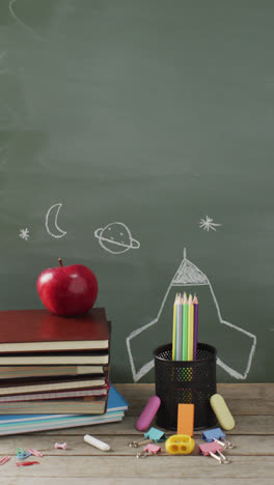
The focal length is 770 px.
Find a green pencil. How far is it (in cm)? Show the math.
Pixel: (185, 327)
Opposite edges: (185, 292), (185, 360)
Span in the image = 360 - 292 = 68 px
Real span: about 8.2 cm
Depth = focal length * real span / span in the image = 770 * 8.2 / 68 = 92.9 cm
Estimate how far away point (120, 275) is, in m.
1.11
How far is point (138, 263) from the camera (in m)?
1.11
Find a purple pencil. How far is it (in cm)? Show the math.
Pixel: (195, 326)
Opposite edges: (194, 360), (195, 294)
Span in the image = sqrt((195 - 194)^2 + (360 - 294)^2) = 66 px
Real span: about 7.9 cm
Depth = focal length * real span / span in the image = 770 * 7.9 / 66 = 92.2 cm
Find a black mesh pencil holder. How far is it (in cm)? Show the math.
Pixel: (185, 386)
Opposite edges: (195, 429), (198, 343)
Span in the image = sqrt((198 - 195)^2 + (429 - 343)^2) = 86 px
Real span: about 10.4 cm
Depth = focal length * real span / span in the image = 770 * 10.4 / 86 = 93.1 cm
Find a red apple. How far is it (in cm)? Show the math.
Pixel: (67, 289)
Opposite edges: (37, 287), (97, 290)
Span in the image = sqrt((97 - 37)^2 + (290 - 287)^2) = 60 px
Real span: about 7.7 cm
Depth = focal length * real span / span in the image = 770 * 7.7 / 60 = 98.8 cm
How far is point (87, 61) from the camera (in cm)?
109.2
